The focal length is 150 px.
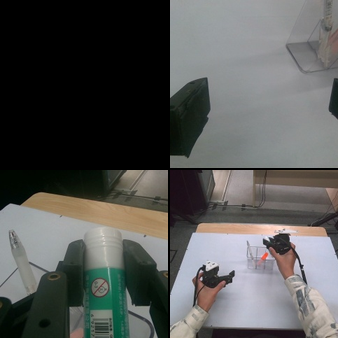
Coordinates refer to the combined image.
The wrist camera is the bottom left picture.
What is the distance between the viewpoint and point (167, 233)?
11.46 inches

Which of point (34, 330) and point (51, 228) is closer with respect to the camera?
point (34, 330)

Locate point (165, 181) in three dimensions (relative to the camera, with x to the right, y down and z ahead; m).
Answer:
(0.895, -0.795, 1.610)

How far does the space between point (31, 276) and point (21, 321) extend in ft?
0.291

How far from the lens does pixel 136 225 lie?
32.4 centimetres

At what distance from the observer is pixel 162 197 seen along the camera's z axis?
1441 mm

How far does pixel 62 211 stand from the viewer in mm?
418

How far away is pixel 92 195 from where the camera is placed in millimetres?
1476

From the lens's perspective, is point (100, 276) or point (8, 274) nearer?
point (100, 276)

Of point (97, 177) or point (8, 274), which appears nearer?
point (8, 274)

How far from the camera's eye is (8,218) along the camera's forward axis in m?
0.415

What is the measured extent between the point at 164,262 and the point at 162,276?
0.184 m

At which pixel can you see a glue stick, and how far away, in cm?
(103,285), 8.3 cm

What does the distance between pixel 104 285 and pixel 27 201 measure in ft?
1.594

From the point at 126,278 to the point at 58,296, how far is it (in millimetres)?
46

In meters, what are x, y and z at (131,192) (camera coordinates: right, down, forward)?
(0.508, -0.656, 1.599)

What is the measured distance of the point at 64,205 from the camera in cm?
43.5

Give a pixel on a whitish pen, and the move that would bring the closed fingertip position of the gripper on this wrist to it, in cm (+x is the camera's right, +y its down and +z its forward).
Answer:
(21, 262), offset (-7.2, 0.2, 3.1)

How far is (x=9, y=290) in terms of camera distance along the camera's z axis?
0.264 meters
